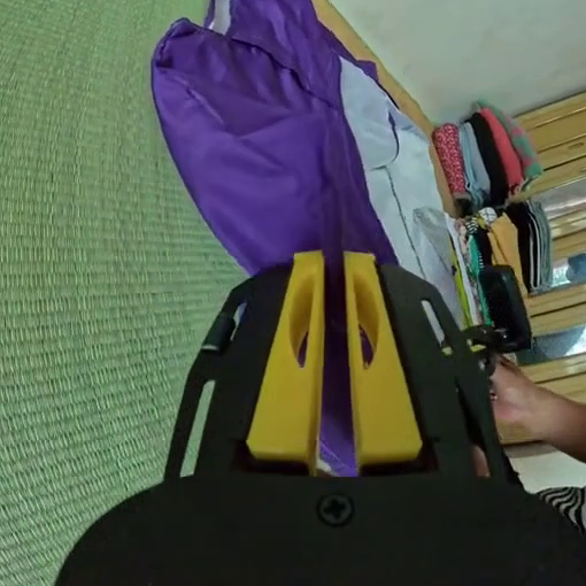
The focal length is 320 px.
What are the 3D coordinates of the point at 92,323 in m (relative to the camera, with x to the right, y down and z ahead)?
(-0.115, 0.019, 0.168)

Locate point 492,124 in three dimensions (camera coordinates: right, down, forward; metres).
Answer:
(0.852, -0.727, 1.110)

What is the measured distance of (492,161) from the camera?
3.780 feet

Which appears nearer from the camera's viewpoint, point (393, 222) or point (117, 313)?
point (117, 313)

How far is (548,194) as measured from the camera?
4.493 ft

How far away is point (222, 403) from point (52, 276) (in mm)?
145

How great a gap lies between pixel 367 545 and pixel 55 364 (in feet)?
0.56

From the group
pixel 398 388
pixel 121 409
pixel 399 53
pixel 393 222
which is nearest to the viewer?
pixel 398 388

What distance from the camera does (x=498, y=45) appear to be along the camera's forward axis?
0.83 m

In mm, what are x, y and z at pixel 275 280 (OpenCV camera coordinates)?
(-6, -4, 108)

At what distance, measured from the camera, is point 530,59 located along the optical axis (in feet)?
2.91

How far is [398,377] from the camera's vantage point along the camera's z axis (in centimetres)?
7.6

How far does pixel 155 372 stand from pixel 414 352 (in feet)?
0.54

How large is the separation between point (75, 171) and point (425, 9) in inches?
41.99

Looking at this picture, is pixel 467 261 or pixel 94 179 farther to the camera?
pixel 467 261

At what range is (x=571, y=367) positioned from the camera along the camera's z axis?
1433 mm

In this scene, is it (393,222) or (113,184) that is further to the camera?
(393,222)

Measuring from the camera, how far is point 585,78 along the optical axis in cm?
98.2

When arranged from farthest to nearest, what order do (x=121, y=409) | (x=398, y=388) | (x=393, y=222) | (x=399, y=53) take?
(x=399, y=53) → (x=393, y=222) → (x=121, y=409) → (x=398, y=388)

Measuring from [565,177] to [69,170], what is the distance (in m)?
2.02

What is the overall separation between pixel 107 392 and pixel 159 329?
0.05 m

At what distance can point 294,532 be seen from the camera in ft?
0.15

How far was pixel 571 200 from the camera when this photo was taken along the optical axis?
129.5 cm
